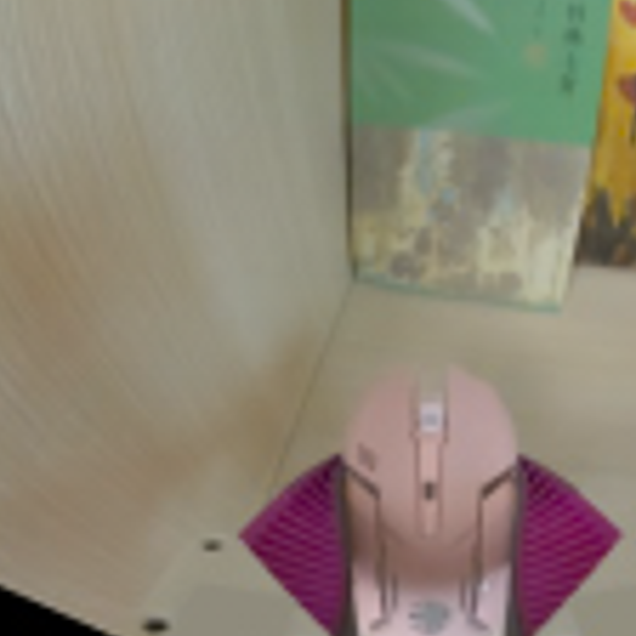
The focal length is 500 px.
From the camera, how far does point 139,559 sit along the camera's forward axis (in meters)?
0.177

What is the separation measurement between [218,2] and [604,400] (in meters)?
0.318

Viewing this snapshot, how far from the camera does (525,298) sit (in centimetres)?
34.6

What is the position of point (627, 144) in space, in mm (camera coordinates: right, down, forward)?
(217, -123, 289)

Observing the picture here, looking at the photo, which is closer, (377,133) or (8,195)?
(8,195)

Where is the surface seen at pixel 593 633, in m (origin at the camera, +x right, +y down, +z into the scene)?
(0.044, 0.058, 0.064)

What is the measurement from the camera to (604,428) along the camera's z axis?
27.3 centimetres

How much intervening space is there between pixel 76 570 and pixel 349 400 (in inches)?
8.79

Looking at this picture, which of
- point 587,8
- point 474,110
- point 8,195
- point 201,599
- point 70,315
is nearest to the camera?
point 201,599

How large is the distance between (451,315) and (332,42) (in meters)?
0.213

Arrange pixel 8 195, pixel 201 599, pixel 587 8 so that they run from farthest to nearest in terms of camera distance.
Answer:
1. pixel 587 8
2. pixel 8 195
3. pixel 201 599

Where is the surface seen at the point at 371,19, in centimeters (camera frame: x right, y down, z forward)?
(2.7, -18.9, 27.6)

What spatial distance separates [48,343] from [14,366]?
15 millimetres

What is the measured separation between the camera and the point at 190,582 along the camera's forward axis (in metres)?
0.093

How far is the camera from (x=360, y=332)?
369 mm

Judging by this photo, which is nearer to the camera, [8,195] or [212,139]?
[8,195]

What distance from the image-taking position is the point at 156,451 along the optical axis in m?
0.189

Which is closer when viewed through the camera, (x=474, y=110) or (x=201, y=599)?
(x=201, y=599)

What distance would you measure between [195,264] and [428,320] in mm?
211

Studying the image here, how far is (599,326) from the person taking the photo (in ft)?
1.065

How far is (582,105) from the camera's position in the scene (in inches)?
10.00

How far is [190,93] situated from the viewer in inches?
6.83

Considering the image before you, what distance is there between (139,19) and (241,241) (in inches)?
4.65
